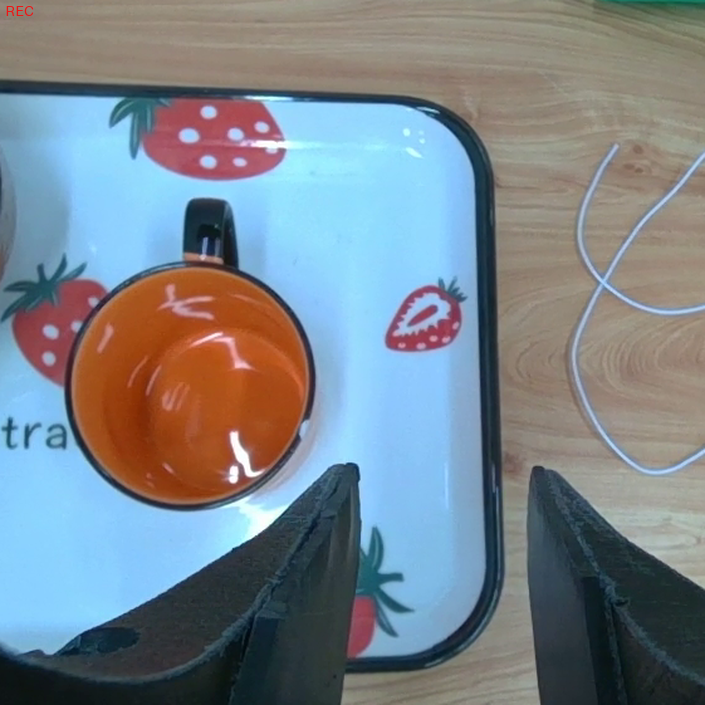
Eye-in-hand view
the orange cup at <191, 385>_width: 0.086 meters
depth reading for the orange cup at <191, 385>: 0.368 meters
